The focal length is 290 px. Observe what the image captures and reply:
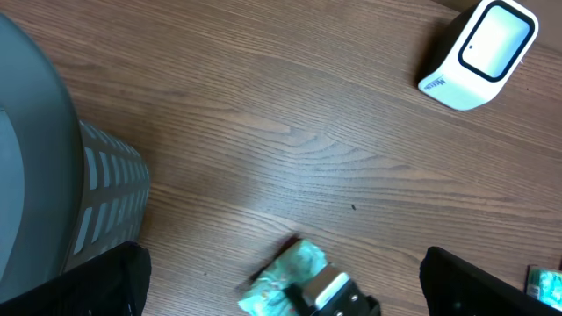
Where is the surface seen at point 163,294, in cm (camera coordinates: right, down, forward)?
(-15.3, 17.5, 36.5)

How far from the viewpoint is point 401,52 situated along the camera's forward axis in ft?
1.400

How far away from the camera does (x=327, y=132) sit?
15.94 inches

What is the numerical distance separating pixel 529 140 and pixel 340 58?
340mm

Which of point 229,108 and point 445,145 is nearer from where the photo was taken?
point 229,108

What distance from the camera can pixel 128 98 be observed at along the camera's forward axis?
36.6cm

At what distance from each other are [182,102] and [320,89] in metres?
0.190

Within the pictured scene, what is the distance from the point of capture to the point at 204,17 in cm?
38.4

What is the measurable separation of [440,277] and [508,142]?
486mm

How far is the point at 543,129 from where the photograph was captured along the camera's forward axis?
0.462m

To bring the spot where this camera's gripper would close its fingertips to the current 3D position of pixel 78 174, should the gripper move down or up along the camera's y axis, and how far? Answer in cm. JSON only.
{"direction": "up", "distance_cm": 2.8}

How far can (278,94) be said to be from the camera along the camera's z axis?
0.396 metres

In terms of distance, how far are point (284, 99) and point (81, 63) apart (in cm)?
26.4

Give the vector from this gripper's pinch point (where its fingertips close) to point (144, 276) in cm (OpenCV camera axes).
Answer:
(-4.8, 0.8, 0.5)

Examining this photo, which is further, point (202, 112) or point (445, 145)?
point (445, 145)

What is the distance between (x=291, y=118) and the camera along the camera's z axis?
1.305 ft

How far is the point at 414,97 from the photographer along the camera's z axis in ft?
1.403

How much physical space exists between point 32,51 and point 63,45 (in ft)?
1.077

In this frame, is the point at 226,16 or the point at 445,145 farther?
the point at 445,145

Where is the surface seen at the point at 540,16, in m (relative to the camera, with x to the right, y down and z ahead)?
(0.424, -0.235, 0.465)

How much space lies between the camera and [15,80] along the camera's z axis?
0.102 m

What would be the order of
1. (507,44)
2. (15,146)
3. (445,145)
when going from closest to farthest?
(15,146), (507,44), (445,145)

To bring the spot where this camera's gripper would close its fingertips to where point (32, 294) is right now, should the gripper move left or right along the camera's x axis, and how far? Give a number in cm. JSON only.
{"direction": "left", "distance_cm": 5.2}

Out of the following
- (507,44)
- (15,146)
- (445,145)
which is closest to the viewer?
(15,146)

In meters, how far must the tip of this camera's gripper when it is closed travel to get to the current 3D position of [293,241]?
0.308

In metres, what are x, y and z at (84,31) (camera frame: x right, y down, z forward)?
(-0.253, -0.163, 0.361)

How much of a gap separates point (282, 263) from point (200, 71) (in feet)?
0.906
